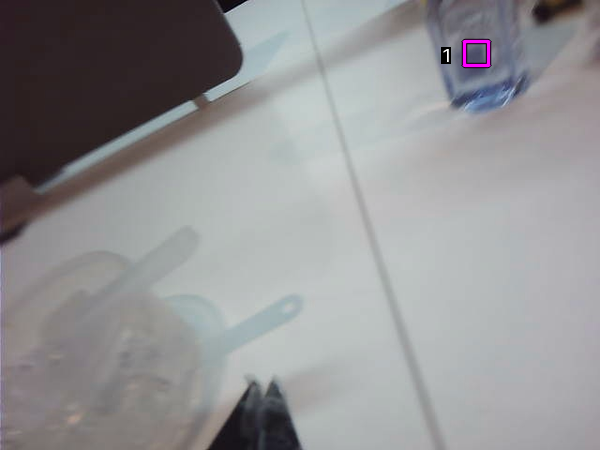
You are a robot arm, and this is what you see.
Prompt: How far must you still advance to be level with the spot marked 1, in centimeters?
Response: 27.6

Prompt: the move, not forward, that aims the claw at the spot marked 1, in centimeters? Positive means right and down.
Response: +13.0, -2.4

